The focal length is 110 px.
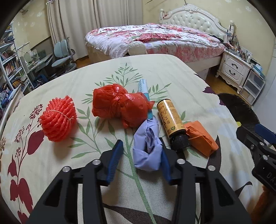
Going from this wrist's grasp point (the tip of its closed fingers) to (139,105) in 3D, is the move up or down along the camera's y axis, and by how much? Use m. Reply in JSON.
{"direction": "up", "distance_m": 0.047}

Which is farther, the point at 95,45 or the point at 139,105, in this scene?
the point at 95,45

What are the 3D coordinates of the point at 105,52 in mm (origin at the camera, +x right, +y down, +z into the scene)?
(-223, -422, 587)

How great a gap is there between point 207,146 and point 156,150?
64mm

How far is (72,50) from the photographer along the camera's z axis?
1.566 m

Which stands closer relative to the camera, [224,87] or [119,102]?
[119,102]

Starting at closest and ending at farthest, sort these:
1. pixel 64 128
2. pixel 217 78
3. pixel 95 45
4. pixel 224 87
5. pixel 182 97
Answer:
pixel 64 128 < pixel 182 97 < pixel 95 45 < pixel 224 87 < pixel 217 78

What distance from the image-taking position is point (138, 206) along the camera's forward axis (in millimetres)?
79

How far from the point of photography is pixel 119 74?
23.2cm

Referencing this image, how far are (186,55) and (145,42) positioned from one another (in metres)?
0.417

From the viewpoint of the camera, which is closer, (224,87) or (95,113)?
(95,113)

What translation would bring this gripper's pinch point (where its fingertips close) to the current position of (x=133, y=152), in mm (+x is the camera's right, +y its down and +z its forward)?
(-4, 2, -28)

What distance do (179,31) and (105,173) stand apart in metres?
1.890

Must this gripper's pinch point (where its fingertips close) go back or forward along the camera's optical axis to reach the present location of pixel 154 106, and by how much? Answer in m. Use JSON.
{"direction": "forward", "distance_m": 0.033}

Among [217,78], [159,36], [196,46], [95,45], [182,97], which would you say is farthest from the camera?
[217,78]

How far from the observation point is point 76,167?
0.345ft

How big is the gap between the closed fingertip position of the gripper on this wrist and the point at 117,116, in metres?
0.044

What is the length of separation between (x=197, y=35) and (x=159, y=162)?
178.0cm

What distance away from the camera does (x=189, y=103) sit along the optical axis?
0.546ft

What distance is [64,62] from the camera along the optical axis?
1.519m

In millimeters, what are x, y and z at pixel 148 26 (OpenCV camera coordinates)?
(200, -1824, 1578)

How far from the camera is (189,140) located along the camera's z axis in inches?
4.49

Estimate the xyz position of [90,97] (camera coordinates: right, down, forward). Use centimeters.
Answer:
(-9.3, -3.5, 18.6)

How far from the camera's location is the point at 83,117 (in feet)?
0.507

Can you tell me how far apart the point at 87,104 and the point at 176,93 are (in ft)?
0.535

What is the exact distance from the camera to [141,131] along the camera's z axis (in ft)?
0.371

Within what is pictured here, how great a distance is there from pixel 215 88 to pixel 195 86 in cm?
146.3
